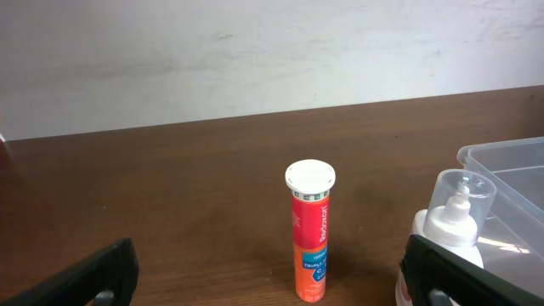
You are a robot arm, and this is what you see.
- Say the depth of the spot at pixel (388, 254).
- 0.287 meters
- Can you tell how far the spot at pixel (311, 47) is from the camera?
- 0.564 meters
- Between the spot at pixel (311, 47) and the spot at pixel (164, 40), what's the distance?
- 0.292 meters
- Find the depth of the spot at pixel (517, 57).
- 0.608 meters
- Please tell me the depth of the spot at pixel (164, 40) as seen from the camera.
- 0.535 meters
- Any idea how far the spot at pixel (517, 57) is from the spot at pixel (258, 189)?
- 0.656 meters
